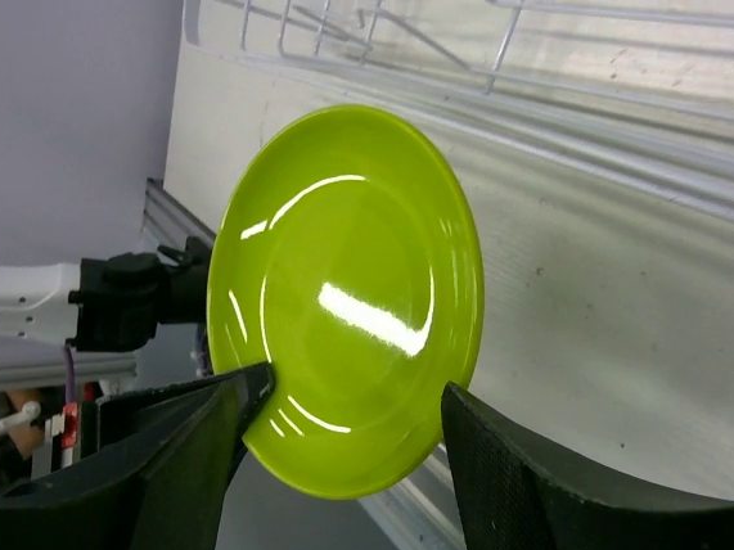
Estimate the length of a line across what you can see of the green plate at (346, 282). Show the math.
Real size ≈ 13.9 cm
Edge pixels: (345, 106), (345, 497)
Size in the image = 497 − 106 = 391 px
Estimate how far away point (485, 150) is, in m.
0.280
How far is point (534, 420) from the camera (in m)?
0.264
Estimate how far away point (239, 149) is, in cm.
51.7
